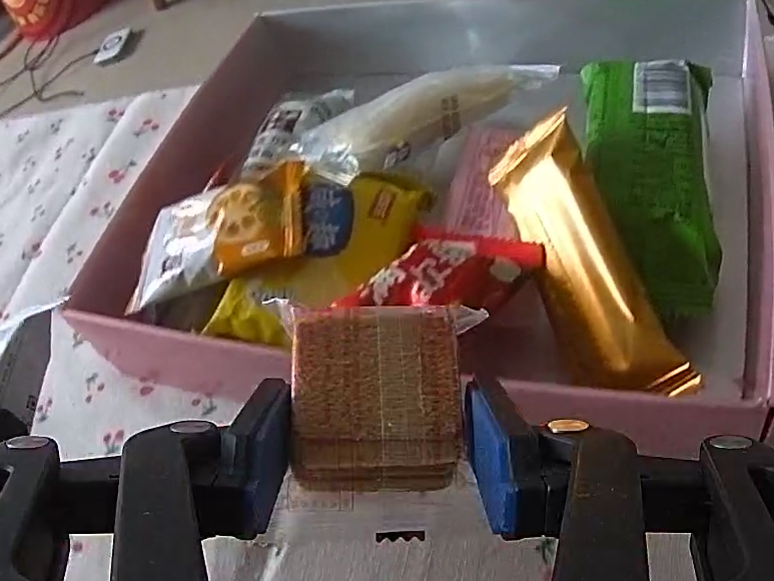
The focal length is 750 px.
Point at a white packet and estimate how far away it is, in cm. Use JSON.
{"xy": [421, 113], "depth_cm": 28.8}
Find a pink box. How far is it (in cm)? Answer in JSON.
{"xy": [376, 45], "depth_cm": 36.5}
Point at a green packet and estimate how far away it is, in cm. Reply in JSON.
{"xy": [643, 108], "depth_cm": 25.0}
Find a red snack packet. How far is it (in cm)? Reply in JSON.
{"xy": [443, 266], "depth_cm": 21.8}
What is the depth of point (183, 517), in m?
0.071
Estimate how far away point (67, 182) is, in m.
0.412
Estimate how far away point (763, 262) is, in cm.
21.3
